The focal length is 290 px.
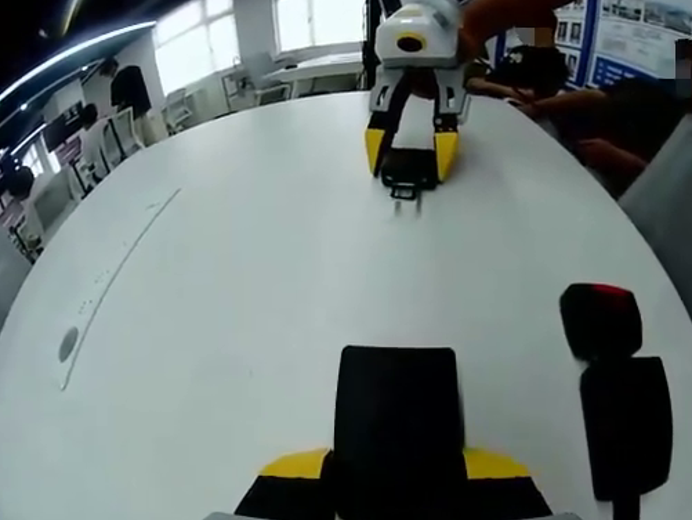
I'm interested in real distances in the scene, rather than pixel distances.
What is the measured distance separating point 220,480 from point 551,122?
46.70 inches

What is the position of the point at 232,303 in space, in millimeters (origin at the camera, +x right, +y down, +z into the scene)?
(-80, 28, 193)

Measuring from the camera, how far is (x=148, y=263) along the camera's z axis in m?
0.25

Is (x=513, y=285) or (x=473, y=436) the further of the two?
(x=513, y=285)

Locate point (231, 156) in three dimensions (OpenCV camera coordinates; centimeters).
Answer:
(-18.1, -16.5, 41.5)

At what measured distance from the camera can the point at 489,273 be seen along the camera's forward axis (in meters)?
0.18

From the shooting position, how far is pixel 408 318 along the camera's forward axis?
0.536 feet

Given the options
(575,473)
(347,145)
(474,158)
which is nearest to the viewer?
(575,473)

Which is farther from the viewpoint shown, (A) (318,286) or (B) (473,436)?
(A) (318,286)

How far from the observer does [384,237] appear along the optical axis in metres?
0.22

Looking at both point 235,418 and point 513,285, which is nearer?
point 235,418

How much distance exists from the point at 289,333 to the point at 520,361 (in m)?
0.13

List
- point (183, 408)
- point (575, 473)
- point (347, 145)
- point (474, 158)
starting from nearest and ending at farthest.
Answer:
1. point (575, 473)
2. point (183, 408)
3. point (474, 158)
4. point (347, 145)

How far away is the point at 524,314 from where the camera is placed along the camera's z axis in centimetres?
15.3

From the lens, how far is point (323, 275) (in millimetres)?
198

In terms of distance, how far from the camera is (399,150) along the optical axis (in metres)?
0.27

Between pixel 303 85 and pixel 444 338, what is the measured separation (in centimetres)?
228.7

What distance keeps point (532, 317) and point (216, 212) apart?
11.91 inches

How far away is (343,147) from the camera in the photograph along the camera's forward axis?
0.36 meters

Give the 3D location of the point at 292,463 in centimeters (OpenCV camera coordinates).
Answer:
(-2.1, 6.7, 8.0)

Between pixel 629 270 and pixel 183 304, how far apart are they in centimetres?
37.1

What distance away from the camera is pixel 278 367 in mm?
153

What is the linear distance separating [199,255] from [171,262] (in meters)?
0.03
